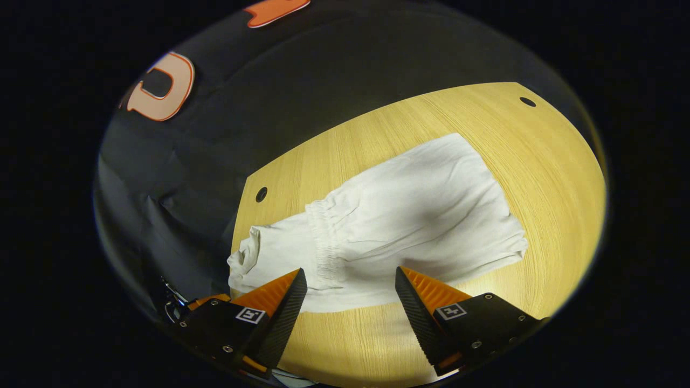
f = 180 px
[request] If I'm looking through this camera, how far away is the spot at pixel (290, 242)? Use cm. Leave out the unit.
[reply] 32.1
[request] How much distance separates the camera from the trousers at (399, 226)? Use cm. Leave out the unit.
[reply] 21.0
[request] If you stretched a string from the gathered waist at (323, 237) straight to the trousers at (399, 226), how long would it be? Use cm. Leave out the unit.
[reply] 11.0
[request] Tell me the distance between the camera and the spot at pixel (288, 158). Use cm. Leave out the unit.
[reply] 52.3
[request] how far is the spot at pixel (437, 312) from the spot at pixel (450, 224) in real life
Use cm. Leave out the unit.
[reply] 12.7
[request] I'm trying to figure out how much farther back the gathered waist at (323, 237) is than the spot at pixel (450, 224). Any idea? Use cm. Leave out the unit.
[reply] 8.1
